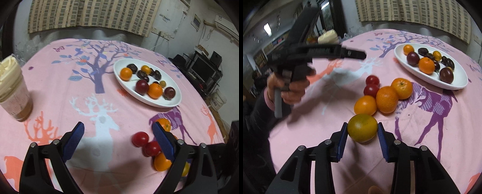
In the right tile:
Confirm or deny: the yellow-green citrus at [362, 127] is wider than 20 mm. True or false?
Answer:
true
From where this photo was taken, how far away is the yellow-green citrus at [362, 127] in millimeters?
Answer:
107 mm
